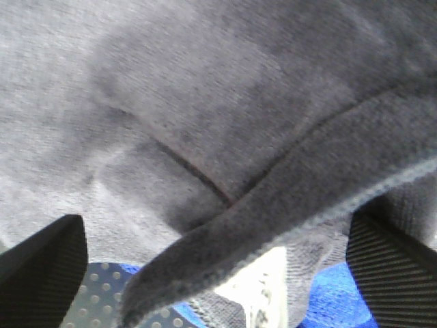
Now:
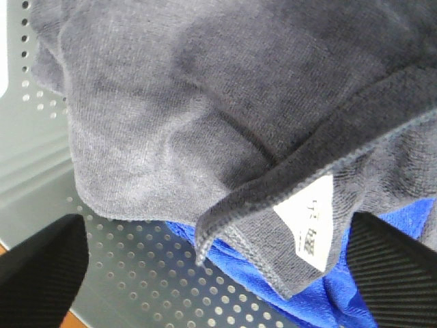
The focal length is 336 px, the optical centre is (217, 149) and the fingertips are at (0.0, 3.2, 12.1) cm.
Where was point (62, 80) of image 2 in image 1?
out of view
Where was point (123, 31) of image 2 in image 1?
[16, 47]
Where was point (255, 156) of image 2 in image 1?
[204, 193]
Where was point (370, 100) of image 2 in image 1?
[335, 138]
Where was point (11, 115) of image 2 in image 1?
out of view
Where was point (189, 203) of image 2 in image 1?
[134, 242]
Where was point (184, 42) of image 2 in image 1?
[102, 58]
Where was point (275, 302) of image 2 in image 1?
out of view
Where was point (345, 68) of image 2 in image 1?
[303, 93]
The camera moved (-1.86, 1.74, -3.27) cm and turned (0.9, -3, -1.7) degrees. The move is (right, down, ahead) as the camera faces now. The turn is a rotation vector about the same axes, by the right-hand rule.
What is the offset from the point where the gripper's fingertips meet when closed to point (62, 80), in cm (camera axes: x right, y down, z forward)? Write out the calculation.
Match in image 1: out of view, so can't triangulate
Depth ≈ 22.2 cm
Right of the camera ≈ -10.1 cm
Down from the camera ≈ -4.5 cm
From the fingertips = (right, down, depth) - fingertips = (-10.1, -4.5, 22.2) - (0.0, 3.2, 12.1) = (-10.1, -7.7, 10.1) cm
Between the fingers? no
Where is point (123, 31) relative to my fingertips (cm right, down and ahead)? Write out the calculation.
Match in image 1: (16, 47)
Lens distortion: small
Without the rotation = (16, 47) rotated by (-0.9, 3, 1.7) degrees = (43, 50)
Parallax in x = 43 - 123 = -80 px
Pixels from centre = 43 - 217 = -174 px
Depth = (focal length × move right - pixels from centre × move ahead) / parallax = (336 × (-1.86) - (-174) × (-3.27)) / (-80) = (-624.96 - 568.98) / (-80) = -1193.94 / (-80) = 14.9 cm
Right of the camera = (x - centre x) × depth / focal length = (123 - 217) × 14.9 / 336 = -4.2 cm
Down from the camera = (y - centre y) × depth / focal length = (31 - 149) × 14.9 / 336 = -5.2 cm
From the fingertips = (right, down, depth) - fingertips = (-4.2, -5.2, 14.9) - (0.0, 3.2, 12.1) = (-4.2, -8.4, 2.8) cm
Between the fingers? no
